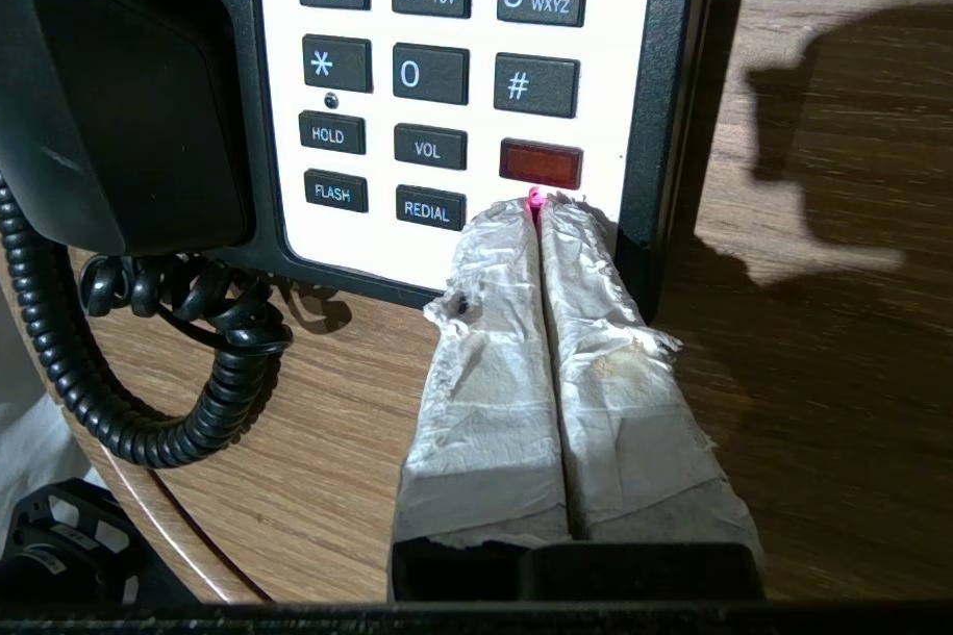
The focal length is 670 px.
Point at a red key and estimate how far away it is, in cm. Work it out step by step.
Location: (542, 164)
Edge pixels: (500, 158), (582, 170)
Apparent size = √((582 − 500)² + (170 − 158)²) = 83 px
Real size ≈ 1.5 cm
Distance = focal length × real size ÷ apparent size = 670 × 1.5 ÷ 83 = 12.1 cm
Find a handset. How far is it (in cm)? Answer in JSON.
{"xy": [88, 62], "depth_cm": 12.0}
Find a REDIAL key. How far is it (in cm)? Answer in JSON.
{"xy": [429, 210], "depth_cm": 13.7}
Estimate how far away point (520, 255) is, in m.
0.114
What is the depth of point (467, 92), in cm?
12.4
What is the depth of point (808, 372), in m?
0.152
